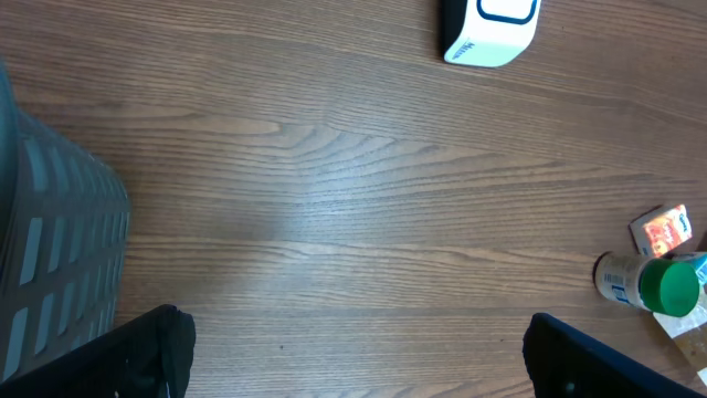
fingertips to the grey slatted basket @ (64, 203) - 6.5 inches
